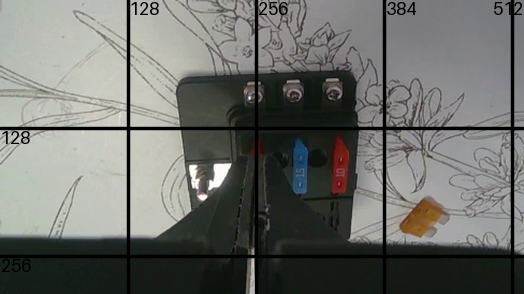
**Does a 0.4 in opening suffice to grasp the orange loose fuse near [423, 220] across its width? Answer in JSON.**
{"result": false}

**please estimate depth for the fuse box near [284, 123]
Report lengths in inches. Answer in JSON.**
{"result_in": 6}

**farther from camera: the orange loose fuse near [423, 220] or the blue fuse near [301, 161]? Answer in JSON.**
{"result": "orange loose fuse"}

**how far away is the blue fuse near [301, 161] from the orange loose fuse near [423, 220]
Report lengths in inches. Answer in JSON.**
{"result_in": 3}

